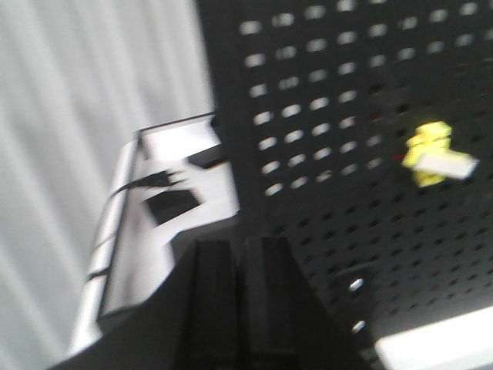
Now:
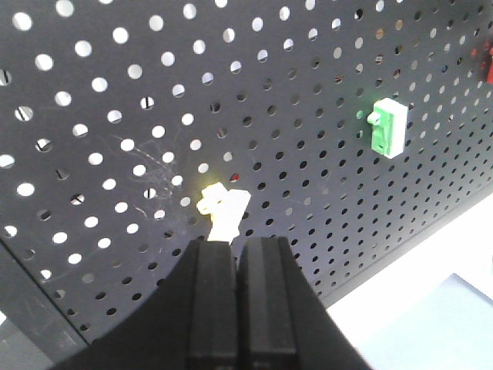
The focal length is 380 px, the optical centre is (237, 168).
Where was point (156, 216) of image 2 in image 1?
[372, 140]
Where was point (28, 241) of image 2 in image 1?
[271, 131]
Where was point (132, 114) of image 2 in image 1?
[390, 32]
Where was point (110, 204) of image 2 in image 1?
[341, 116]
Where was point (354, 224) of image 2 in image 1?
out of view
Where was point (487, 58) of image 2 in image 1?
out of view
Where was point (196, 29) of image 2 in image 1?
out of view
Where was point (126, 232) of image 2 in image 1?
[343, 148]
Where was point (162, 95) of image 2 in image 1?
[421, 19]
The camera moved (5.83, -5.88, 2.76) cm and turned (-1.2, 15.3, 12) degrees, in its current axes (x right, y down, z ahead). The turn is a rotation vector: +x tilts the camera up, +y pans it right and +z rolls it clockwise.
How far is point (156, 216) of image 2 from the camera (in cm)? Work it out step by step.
In image 1: (372, 140)
Lens distortion: small
With the camera's turn undone = (372, 140) rotated by (1.2, -15.3, -12) degrees = (257, 118)
Parallax in x = 257 - 156 = 101 px
Pixels from centre = 257 - 237 = 20 px
Depth = (focal length * move right - pixels from centre * move ahead) / parallax = (380 * 5.83 - 20 * 2.76) / 101 = (2215.4 - 55.2) / 101 = 2160.2 / 101 = 21.4 cm
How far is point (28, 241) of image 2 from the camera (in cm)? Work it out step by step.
In image 1: (271, 131)
Lens distortion: small
With the camera's turn undone = (271, 131) rotated by (1.2, -15.3, -12) degrees = (160, 127)
Parallax in x = 160 - 28 = 132 px
Pixels from centre = 160 - 237 = -77 px
Depth = (focal length * move right - pixels from centre * move ahead) / parallax = (380 * 5.83 - (-77) * 2.76) / 132 = (2215.4 - (-212.52)) / 132 = 2427.92 / 132 = 18.4 cm
